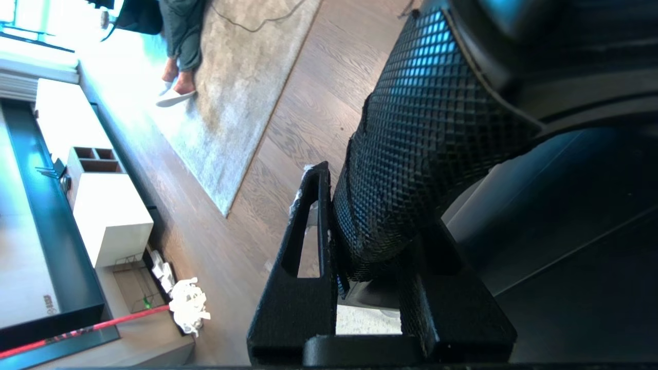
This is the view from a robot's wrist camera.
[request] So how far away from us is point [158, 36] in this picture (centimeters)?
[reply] about 257 cm
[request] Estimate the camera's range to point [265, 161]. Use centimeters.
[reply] about 183 cm
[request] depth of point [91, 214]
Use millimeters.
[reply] about 2431 mm
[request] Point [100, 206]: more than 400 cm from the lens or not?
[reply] nope
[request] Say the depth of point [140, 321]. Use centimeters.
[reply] about 226 cm
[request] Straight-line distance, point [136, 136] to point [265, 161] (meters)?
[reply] about 1.73 m
